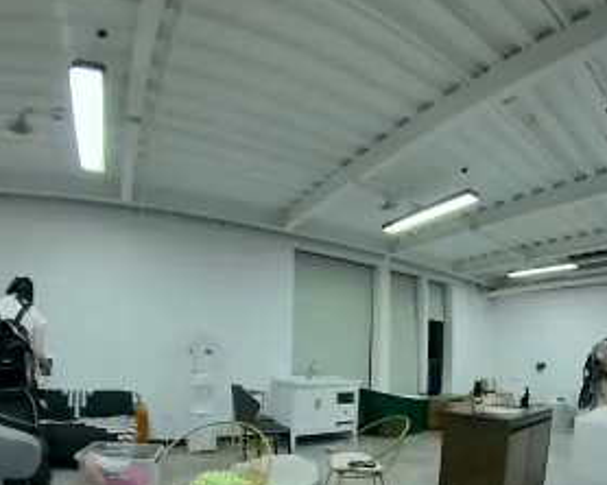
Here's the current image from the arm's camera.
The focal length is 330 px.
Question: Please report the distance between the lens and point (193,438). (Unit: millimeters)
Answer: 2757

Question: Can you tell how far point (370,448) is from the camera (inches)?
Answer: 124.7

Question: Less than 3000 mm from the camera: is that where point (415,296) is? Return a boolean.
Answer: False

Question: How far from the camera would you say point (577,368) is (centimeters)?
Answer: 425.3

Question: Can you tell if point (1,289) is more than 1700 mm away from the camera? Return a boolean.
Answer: True

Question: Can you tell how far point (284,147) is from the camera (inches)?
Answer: 114.5

